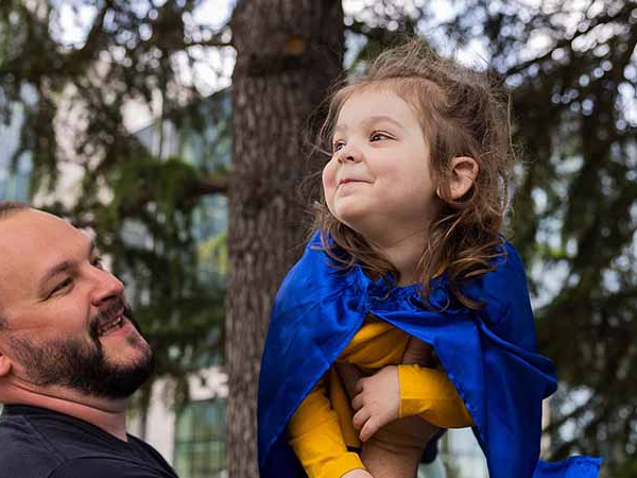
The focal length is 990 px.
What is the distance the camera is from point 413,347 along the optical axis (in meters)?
2.18

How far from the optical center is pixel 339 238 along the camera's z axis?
227 centimetres

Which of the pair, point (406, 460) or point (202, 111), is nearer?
point (406, 460)

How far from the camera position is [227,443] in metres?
3.64

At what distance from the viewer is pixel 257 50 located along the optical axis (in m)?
3.77

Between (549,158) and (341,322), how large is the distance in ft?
12.0

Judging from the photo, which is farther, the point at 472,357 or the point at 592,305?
the point at 592,305

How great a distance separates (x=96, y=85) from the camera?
5931mm

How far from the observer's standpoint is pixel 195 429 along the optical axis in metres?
16.5

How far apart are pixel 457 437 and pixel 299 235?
49.0 feet

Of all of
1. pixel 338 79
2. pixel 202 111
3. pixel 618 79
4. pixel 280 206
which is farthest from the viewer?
pixel 202 111

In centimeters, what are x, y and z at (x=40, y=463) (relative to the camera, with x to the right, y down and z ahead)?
(-60, 49, 213)

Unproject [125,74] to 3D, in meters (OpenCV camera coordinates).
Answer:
(-1.11, -0.95, 5.66)

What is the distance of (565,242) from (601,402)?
0.91 metres

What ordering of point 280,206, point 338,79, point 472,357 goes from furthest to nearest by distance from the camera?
point 280,206 → point 338,79 → point 472,357

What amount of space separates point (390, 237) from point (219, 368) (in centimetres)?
467

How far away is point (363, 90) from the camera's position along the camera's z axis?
222cm

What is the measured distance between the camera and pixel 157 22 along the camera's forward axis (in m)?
5.29

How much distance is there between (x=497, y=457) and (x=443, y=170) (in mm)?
616

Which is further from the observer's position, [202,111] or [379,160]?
[202,111]

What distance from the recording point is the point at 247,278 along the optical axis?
363 centimetres

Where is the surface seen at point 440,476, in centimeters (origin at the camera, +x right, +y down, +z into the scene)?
(41, 81, 337)

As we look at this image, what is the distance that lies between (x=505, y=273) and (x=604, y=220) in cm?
348
